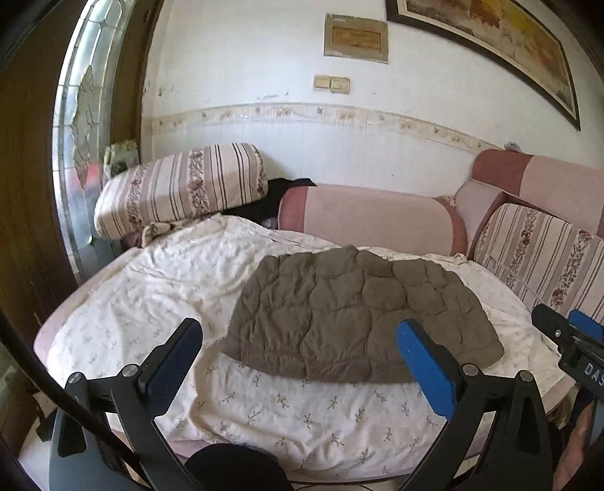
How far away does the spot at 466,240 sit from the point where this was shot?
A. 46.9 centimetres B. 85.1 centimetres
B.
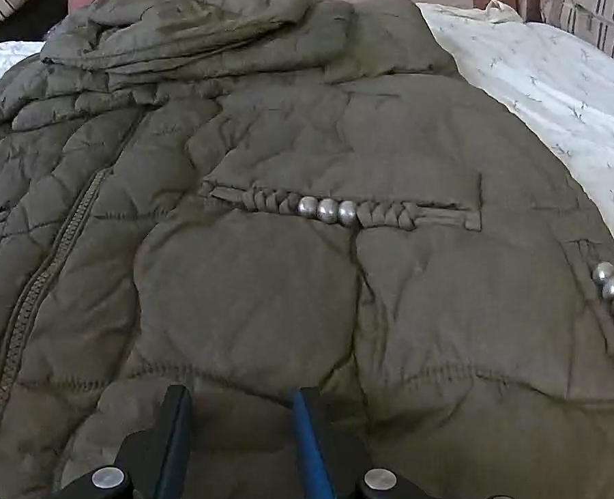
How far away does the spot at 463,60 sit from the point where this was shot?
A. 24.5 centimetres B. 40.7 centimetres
B.
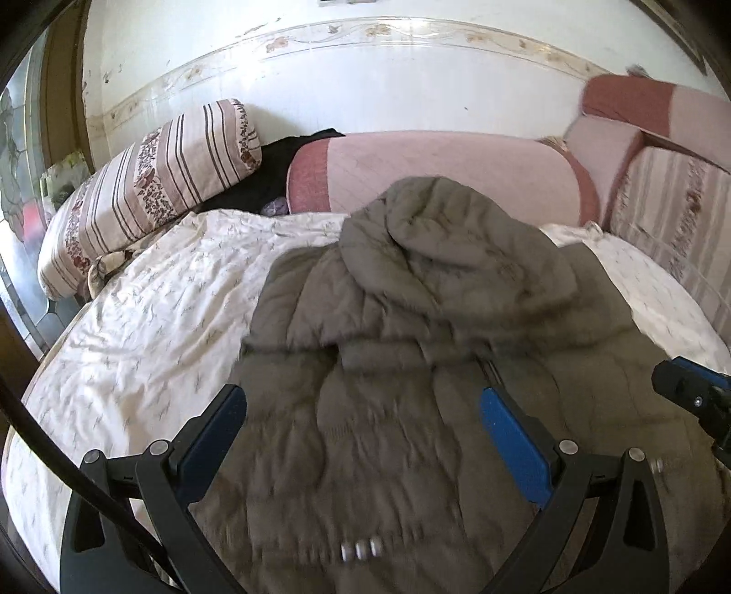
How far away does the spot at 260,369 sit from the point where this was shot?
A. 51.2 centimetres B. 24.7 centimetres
B.
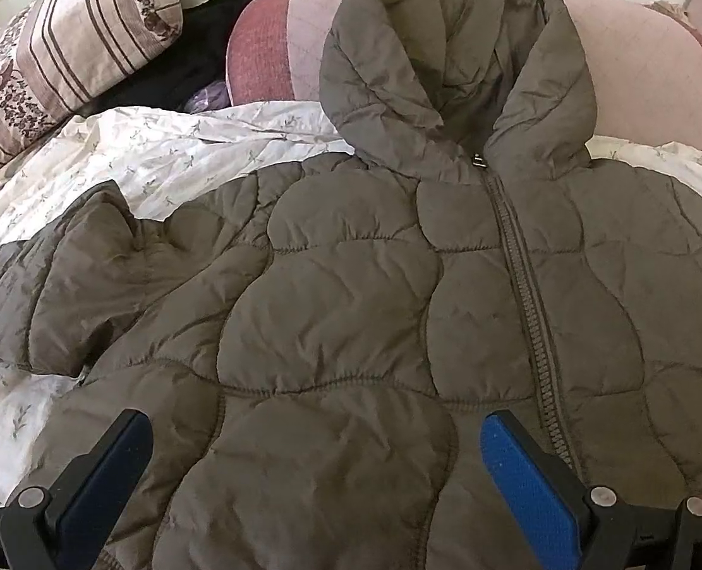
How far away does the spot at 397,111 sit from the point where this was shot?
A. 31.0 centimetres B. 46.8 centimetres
A.
